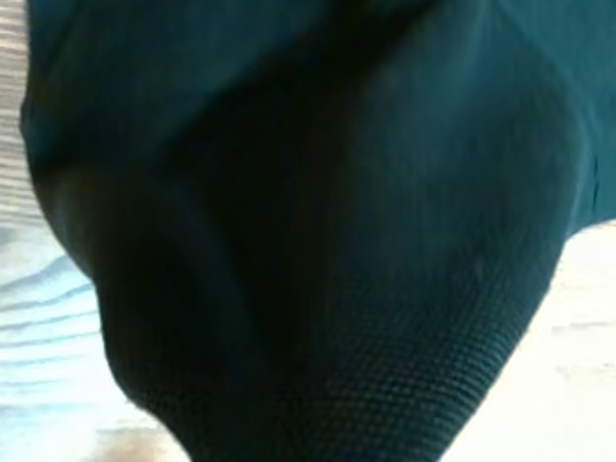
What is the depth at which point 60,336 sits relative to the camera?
22.8 centimetres

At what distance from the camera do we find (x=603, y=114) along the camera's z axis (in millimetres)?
219

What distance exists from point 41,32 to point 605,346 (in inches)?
9.83

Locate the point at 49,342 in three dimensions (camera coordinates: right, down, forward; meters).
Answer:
(-0.101, 0.043, 0.228)

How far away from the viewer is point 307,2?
0.19 m

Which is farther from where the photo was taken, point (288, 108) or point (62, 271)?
point (62, 271)

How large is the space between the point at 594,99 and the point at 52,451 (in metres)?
0.25

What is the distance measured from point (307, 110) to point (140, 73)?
2.12 inches

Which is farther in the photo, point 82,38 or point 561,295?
point 561,295

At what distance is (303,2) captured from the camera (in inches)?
7.43

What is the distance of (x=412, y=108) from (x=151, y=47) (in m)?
0.08

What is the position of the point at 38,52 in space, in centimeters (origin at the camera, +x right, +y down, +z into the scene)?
(-8.6, -5.6, 18.8)

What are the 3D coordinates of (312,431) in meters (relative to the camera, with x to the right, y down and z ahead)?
(0.001, 0.032, 0.095)

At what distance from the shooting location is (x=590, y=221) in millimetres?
233

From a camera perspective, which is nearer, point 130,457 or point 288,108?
point 288,108

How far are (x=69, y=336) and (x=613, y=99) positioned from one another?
218 mm

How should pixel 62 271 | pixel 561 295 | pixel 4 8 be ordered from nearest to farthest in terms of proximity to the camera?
pixel 4 8
pixel 62 271
pixel 561 295

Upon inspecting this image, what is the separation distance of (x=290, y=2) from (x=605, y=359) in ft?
0.65

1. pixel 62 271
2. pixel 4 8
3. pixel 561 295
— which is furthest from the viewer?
pixel 561 295

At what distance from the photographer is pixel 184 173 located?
183mm

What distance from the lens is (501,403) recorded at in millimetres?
267

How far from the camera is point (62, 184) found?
0.632 feet

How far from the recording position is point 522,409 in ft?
0.88
